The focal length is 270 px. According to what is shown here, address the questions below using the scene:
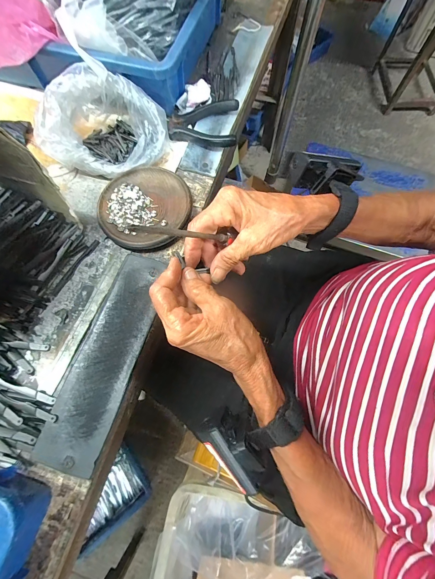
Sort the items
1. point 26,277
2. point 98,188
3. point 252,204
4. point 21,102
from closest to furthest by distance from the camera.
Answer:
point 252,204, point 26,277, point 98,188, point 21,102

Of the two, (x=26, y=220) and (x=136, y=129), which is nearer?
(x=26, y=220)

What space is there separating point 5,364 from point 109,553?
74.5 centimetres

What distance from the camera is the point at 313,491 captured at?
0.22m

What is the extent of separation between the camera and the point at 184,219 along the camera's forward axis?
12.49 inches

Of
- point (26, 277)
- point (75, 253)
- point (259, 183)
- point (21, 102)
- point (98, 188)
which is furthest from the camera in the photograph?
point (259, 183)

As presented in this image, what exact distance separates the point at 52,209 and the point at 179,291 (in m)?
0.20

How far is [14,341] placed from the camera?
0.913 feet

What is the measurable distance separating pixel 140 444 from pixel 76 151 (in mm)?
771

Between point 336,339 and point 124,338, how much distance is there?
227 millimetres

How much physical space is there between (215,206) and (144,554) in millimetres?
914

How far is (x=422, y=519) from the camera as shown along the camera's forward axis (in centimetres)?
17.6

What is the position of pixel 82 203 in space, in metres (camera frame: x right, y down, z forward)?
(-0.175, -0.112, 0.344)

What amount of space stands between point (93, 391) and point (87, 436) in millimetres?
38

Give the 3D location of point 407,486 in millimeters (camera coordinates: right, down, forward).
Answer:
(130, 135, 183)

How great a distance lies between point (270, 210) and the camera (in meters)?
0.23

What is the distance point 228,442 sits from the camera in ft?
0.74

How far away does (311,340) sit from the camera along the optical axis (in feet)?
1.01

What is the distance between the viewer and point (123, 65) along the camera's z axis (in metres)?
0.32

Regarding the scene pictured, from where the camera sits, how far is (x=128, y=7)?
0.34 meters

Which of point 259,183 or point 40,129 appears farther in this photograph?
point 259,183

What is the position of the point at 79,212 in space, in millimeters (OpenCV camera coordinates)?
(-175, -97, 338)

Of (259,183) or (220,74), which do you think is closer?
(220,74)
